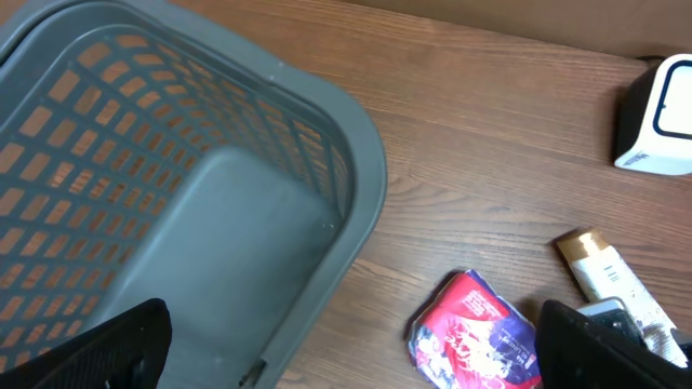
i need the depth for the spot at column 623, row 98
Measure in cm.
48.1 centimetres
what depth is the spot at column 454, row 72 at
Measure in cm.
51.5 centimetres
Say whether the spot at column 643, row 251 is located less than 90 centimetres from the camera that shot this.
Yep
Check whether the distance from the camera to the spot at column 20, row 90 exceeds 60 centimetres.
Nope
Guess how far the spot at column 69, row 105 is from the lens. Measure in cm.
30.2 centimetres
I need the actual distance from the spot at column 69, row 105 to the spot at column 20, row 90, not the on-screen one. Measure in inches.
1.4 inches
